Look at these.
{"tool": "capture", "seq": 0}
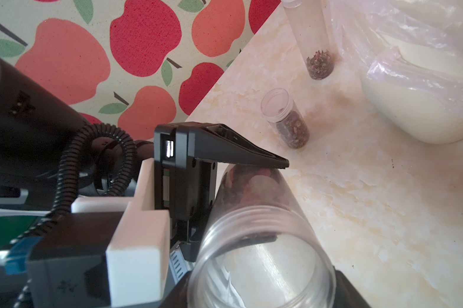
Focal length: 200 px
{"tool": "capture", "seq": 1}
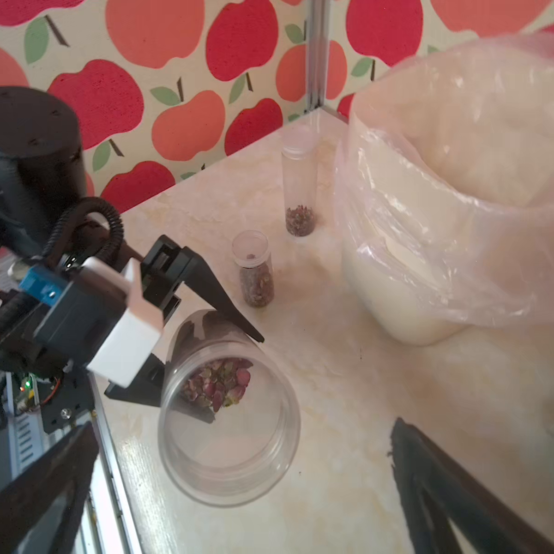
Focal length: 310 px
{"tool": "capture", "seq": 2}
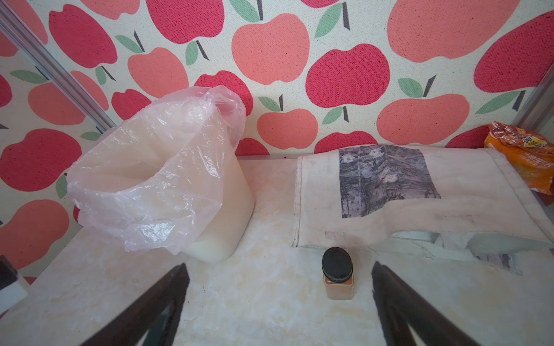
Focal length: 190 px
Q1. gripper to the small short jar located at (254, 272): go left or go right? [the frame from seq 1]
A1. Relative to the gripper, the small short jar located at (254, 272) is on the right.

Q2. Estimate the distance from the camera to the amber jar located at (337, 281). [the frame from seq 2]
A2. By my estimate, the amber jar located at (337, 281) is 27.0 centimetres from the camera.

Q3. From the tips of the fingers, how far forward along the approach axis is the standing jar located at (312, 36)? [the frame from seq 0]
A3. Measured along the approach axis, the fingertips are short of the standing jar located at (312, 36) by 35.7 centimetres.

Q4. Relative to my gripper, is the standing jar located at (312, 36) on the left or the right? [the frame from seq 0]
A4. In the photo, the standing jar located at (312, 36) is found to the right of the gripper.

